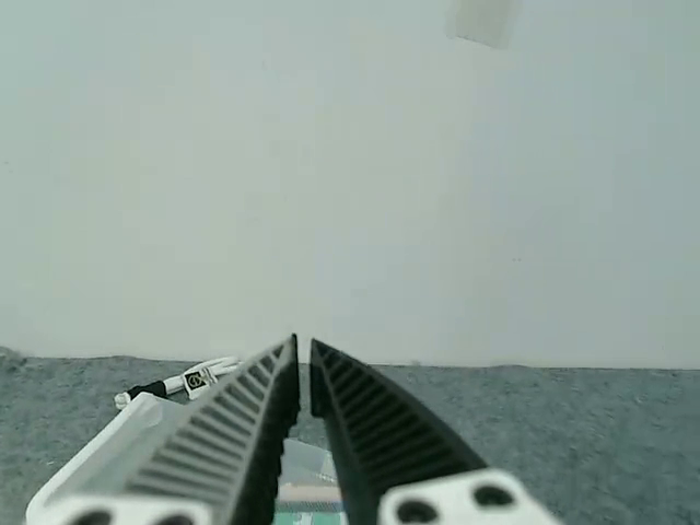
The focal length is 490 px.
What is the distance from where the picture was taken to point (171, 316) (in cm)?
49.5

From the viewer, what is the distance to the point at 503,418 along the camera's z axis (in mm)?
417

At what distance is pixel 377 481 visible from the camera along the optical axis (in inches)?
3.25

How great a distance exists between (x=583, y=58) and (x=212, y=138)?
0.322 meters

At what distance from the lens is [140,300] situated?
1.602ft

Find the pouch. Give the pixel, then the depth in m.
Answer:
(132, 428), 0.359 m

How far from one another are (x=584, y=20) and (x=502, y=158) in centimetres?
12.3

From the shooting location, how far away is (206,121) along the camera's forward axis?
1.419 ft

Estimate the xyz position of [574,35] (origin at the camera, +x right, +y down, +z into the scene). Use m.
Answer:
(0.183, -0.189, 0.404)

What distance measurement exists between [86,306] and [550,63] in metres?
0.482

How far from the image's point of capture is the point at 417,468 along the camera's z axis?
0.277 ft

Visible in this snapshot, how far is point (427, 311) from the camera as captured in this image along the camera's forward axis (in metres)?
0.511

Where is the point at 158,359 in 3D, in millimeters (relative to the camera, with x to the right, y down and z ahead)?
(-199, 95, 510)

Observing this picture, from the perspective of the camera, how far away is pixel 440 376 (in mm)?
468

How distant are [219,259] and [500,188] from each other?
0.275 m
